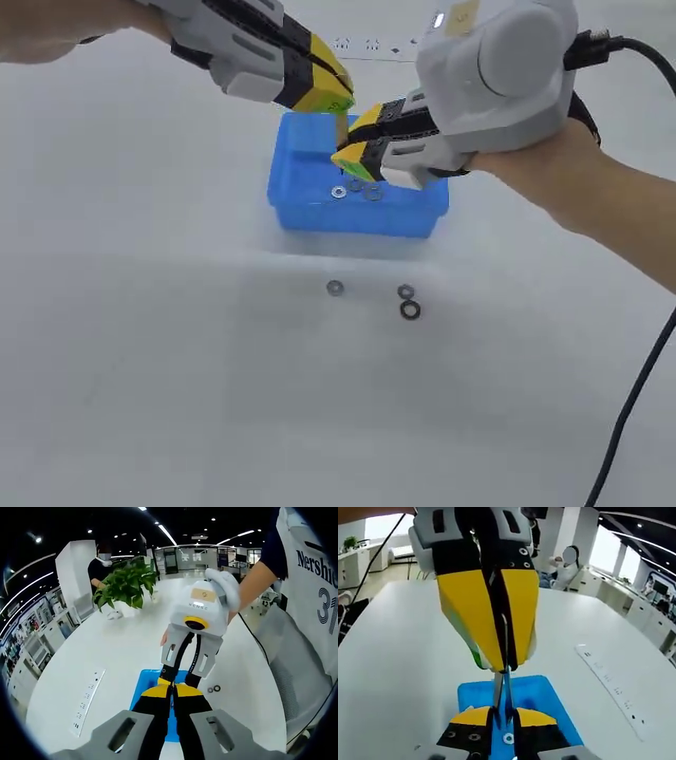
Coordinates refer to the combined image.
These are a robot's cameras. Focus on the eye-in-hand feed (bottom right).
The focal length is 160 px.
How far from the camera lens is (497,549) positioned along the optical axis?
0.08 meters

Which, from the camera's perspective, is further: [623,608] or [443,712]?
[623,608]

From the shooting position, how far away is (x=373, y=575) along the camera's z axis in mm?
2464

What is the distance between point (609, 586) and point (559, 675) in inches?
111.04

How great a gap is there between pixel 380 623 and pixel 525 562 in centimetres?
38.9

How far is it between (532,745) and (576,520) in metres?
4.16

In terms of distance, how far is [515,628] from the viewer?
0.07 meters

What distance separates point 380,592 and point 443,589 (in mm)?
578

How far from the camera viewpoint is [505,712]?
0.316 ft

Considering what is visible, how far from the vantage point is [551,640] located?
0.40 m

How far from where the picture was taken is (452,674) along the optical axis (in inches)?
9.87

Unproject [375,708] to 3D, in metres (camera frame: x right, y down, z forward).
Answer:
(-0.189, 0.107, 0.155)

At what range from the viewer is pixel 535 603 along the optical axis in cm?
7.8

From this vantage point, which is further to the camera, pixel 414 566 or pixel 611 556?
pixel 611 556

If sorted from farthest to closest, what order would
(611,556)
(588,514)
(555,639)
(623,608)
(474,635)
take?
(611,556)
(588,514)
(623,608)
(555,639)
(474,635)

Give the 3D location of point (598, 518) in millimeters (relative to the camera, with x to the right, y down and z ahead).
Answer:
(2293, -2892, 2793)

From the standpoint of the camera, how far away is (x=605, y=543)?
372.7cm

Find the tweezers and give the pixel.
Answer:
(497,690)
